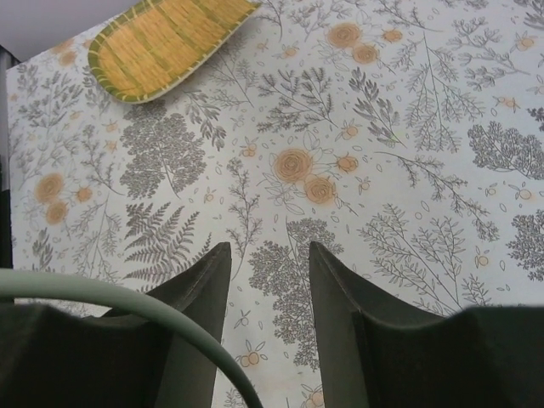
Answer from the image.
Which object lies further away from the lens, point <53, 224> or point <206, 308>?

point <53, 224>

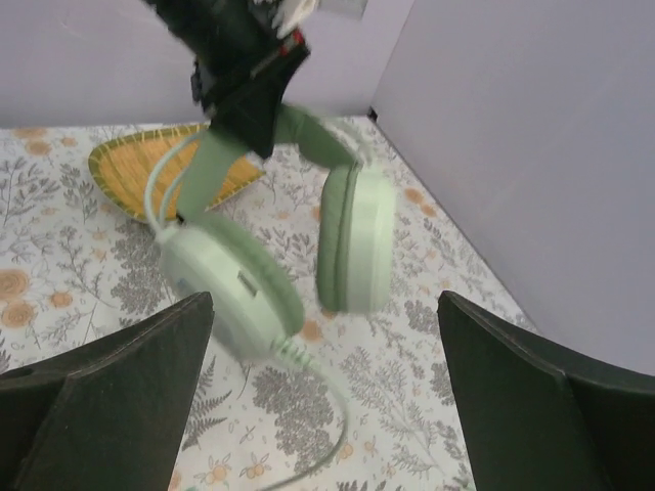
Which object lies further away from the lens, point <441, 77> or point <156, 358>?

point <441, 77>

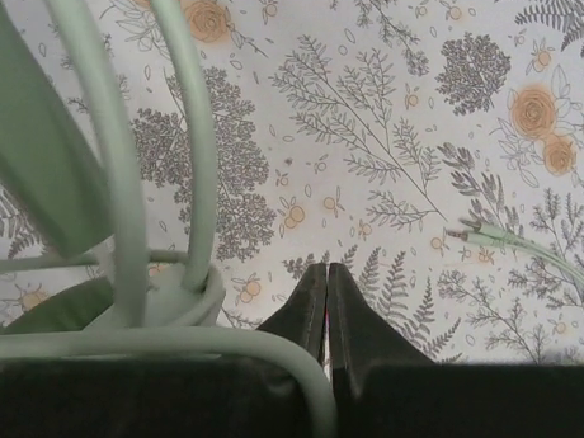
Which object lies further away from the lens, point <351, 301> or point <353, 225>?

point <353, 225>

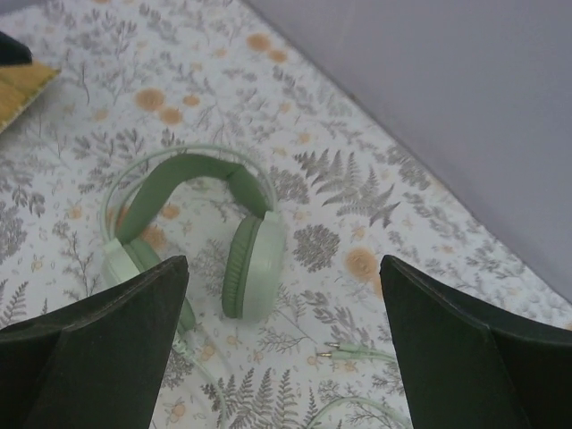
Which object lies further away from the lens, point <517, 128> or point <433, 391>?

point <517, 128>

